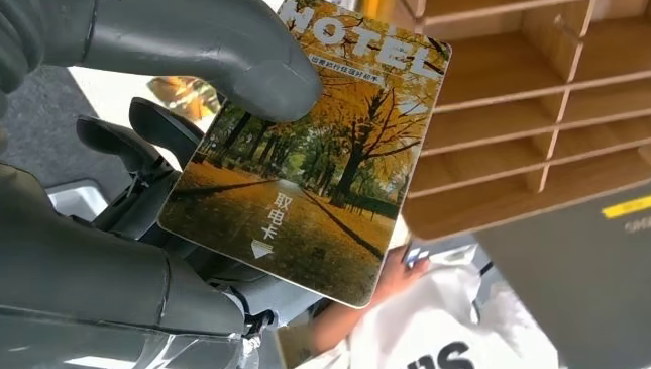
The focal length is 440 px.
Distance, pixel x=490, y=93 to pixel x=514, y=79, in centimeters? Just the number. 2.0
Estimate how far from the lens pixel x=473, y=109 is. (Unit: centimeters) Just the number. 26.0
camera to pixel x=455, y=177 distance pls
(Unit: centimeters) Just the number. 26.2
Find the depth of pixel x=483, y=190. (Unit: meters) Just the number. 0.290
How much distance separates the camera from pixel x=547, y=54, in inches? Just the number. 10.1
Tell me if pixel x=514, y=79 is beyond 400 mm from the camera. no
